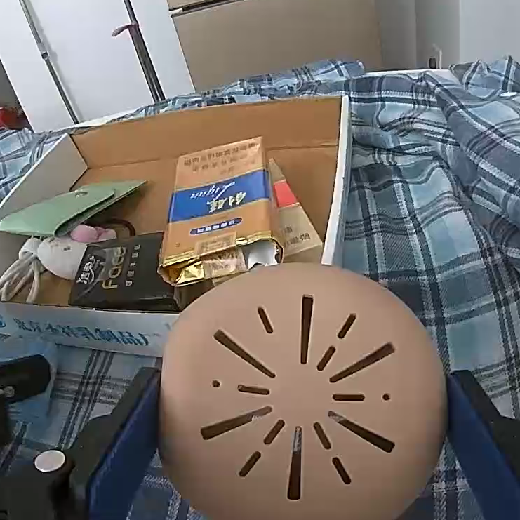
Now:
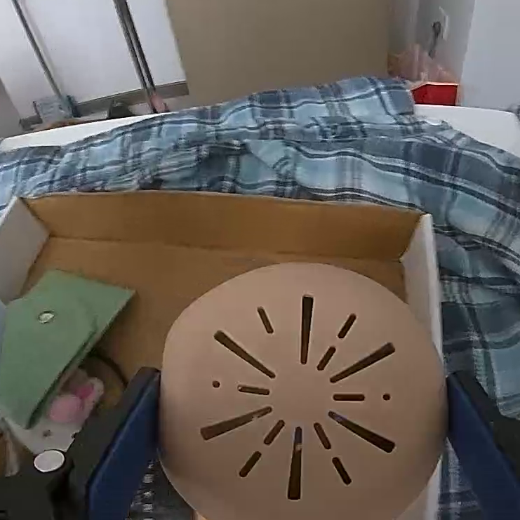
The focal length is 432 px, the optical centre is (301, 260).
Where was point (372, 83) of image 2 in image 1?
[333, 63]
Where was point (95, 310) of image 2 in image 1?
[117, 189]
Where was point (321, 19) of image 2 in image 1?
[321, 60]
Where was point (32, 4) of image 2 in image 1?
[63, 64]
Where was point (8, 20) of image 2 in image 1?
[41, 80]
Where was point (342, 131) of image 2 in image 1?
[304, 86]
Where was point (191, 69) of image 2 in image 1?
hidden
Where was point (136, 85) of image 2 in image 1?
hidden
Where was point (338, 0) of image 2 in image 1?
[334, 41]
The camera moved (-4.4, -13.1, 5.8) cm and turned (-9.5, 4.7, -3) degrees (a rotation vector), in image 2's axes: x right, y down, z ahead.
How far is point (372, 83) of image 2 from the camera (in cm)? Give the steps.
In image 1: (333, 63)
Lens distortion: too large to triangulate
Depth ≈ 32.5 cm
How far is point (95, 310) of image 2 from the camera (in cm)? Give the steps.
In image 1: (117, 189)
Lens distortion: too large to triangulate
Depth ≈ 20.5 cm
